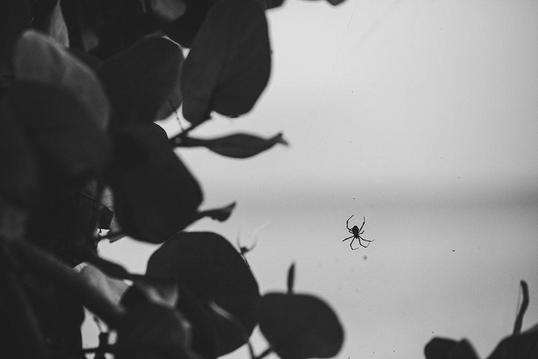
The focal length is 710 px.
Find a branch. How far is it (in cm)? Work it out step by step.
Pixel: (66, 280)
Edge pixels: (5, 241), (120, 317)
Size in pixels = √((120 − 5)² + (317 − 241)²) = 138 px
Actual size ≈ 15.4 cm
Depth = focal length × actual size / size in pixels = 710 × 15.4 / 138 = 79.2 cm
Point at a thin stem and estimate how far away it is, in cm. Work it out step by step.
Pixel: (521, 308)
Edge pixels: (516, 335), (526, 282)
Size in pixels = √((526 − 516)² + (335 − 282)²) = 54 px
Actual size ≈ 6.9 cm
Depth = focal length × actual size / size in pixels = 710 × 6.9 / 54 = 90.7 cm
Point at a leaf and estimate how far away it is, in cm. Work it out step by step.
Pixel: (211, 281)
Edge pixels: (174, 236), (251, 330)
Size in pixels = √((251 − 174)² + (330 − 236)²) = 122 px
Actual size ≈ 17.0 cm
Depth = focal length × actual size / size in pixels = 710 × 17.0 / 122 = 98.9 cm
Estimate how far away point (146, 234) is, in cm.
88.5
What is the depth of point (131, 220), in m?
0.865
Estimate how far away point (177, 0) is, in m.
1.176
